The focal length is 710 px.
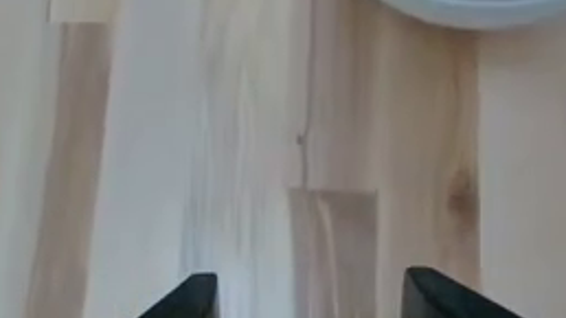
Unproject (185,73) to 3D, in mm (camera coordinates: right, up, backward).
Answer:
(-48, 42, -346)

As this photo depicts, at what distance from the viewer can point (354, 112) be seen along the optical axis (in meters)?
0.33

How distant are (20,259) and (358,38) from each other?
0.630 feet

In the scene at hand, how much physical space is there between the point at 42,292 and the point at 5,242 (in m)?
0.03

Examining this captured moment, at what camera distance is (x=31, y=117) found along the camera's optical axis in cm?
35.0

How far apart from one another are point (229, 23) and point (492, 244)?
16.1 centimetres

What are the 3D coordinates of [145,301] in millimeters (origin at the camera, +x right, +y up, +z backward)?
(-63, -65, -319)

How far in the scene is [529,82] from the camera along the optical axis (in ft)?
1.06

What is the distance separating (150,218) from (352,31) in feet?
0.43

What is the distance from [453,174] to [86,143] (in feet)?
0.57

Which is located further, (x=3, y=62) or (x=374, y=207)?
(x=3, y=62)

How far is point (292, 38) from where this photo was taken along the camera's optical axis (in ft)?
1.13

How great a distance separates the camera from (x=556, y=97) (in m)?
0.32

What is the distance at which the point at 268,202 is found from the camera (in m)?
0.33

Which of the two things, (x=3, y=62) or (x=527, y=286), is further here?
(x=3, y=62)

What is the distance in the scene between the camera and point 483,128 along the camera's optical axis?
32.2cm

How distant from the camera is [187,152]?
1.101 ft

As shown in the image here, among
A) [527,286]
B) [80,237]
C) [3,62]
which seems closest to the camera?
[527,286]

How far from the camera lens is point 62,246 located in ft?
1.08

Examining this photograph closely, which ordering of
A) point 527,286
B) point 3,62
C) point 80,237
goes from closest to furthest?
1. point 527,286
2. point 80,237
3. point 3,62

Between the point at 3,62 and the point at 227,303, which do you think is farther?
the point at 3,62

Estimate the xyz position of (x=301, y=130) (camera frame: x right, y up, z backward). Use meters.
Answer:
(0.008, 0.013, -0.332)

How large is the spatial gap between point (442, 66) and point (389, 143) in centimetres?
4.4
